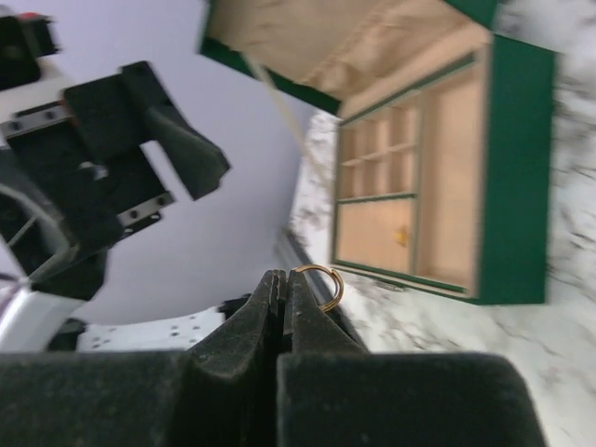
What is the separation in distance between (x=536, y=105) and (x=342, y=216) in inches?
8.83

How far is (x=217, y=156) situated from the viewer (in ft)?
0.698

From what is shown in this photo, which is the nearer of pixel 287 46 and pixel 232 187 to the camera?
pixel 287 46

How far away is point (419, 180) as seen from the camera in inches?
12.49

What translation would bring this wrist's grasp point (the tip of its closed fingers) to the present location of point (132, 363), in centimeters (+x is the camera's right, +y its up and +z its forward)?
(-1.0, 0.8, -11.6)

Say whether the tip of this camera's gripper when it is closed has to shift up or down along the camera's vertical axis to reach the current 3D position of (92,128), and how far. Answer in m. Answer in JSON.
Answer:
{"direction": "up", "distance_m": 0.080}

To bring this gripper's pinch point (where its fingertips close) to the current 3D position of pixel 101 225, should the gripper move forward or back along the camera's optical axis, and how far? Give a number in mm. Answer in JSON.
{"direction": "forward", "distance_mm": 104}

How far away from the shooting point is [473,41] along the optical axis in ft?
0.867

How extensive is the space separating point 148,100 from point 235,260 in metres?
0.626

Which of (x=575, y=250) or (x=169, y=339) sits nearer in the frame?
(x=575, y=250)

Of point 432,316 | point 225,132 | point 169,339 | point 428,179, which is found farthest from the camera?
point 225,132

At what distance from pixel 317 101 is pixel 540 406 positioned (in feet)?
1.156

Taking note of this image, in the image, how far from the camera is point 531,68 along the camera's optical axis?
0.859ft

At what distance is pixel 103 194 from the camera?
10.25 inches

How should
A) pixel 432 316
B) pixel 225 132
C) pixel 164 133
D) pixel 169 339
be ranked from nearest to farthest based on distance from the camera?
pixel 164 133
pixel 432 316
pixel 169 339
pixel 225 132

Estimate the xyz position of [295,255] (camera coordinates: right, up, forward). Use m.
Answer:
(-0.004, -0.060, 0.760)

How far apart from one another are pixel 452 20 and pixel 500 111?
2.91 inches

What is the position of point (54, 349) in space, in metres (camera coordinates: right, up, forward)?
(-0.319, -0.166, 0.529)

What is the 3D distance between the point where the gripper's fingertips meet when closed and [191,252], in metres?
0.713

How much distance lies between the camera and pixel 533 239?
0.262 meters

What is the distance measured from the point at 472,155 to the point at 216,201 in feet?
1.920

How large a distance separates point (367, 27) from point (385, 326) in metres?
0.305

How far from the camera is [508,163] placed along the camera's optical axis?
257 millimetres

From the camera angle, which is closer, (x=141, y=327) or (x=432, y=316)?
(x=432, y=316)

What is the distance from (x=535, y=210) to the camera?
0.263 m

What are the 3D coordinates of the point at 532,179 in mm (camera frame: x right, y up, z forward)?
(154, 29, 262)

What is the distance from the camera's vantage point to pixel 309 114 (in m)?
0.769
